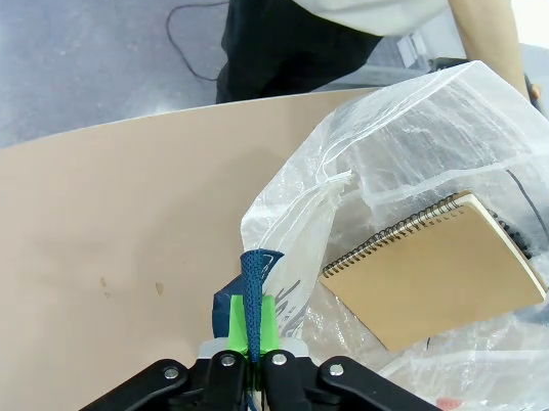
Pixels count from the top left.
Q: What is the distance between the notebook at (436, 283) and the spot at (69, 188), measured point to point? Give it in metres. A rough figure will do.
A: ~0.38m
Q: Along the viewing direction, how far away is the notebook at (436, 283)? Give it in metres. A rough figure will do.
A: About 0.30m from the camera.
Q: Are the camera and the spot at (133, 136) separated by more than 0.67m? Reply YES or NO.
A: NO
Q: distance from camera to the spot at (10, 9)? Give it in metres. A rough figure will do.
A: 1.18m.
Q: Find the distance between the spot at (246, 200) and the camera. Give it in metres. A rough figure will do.
A: The depth is 0.41m.
